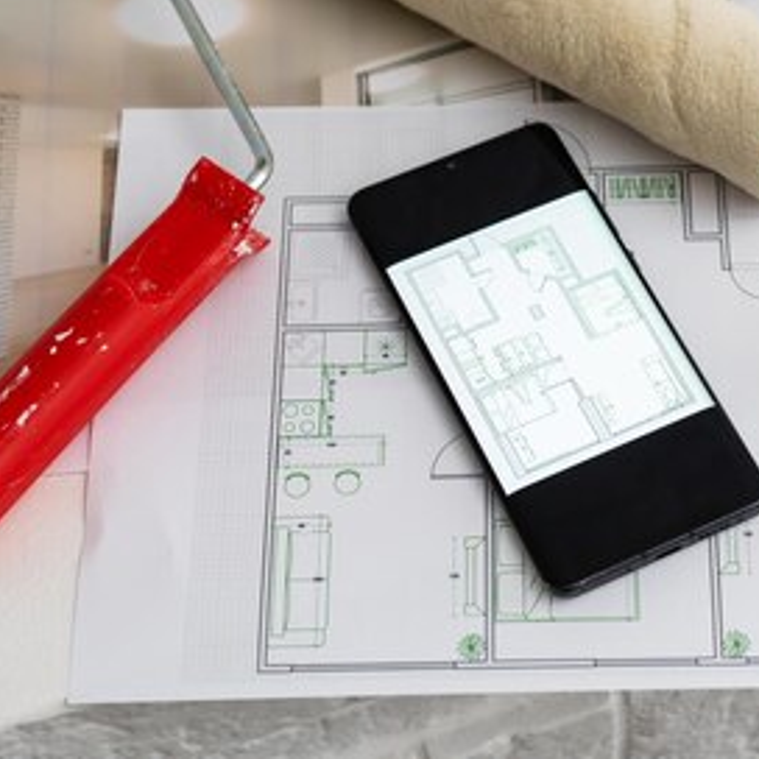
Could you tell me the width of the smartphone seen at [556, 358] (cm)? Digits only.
7.3
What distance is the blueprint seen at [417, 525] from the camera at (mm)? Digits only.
916
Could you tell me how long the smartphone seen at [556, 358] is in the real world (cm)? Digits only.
14.7
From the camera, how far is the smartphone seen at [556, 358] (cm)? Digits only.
94.3
